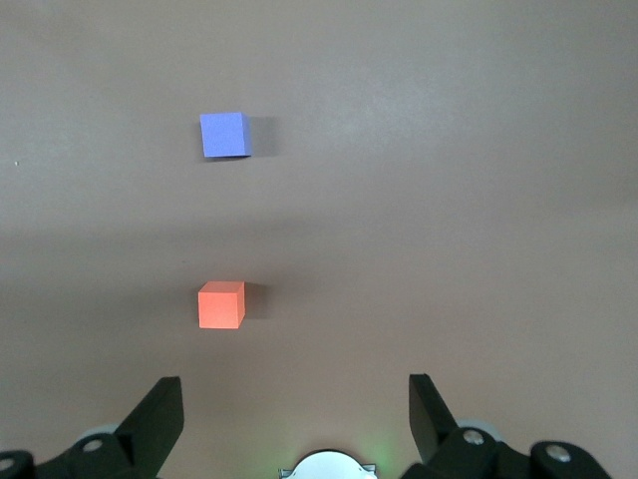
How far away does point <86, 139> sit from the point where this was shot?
60.7 centimeters
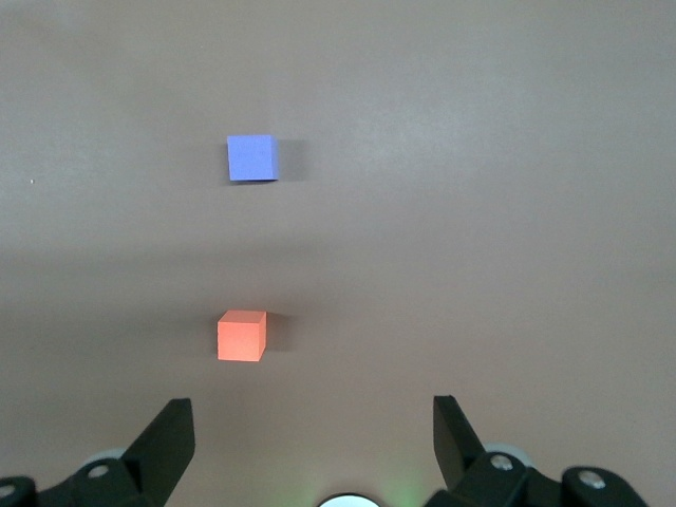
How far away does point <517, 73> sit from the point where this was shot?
58.9 centimeters
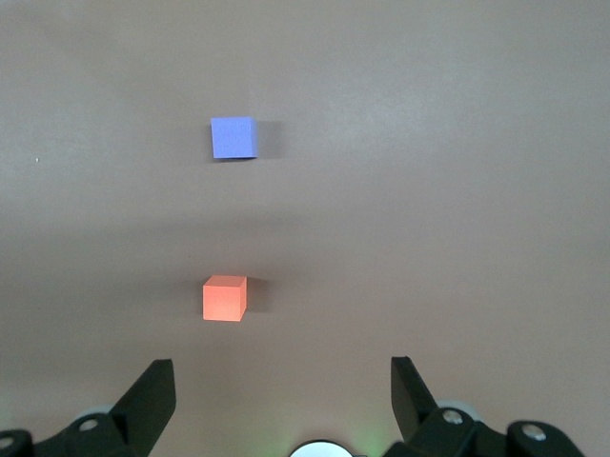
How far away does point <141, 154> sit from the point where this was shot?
62.2 centimeters
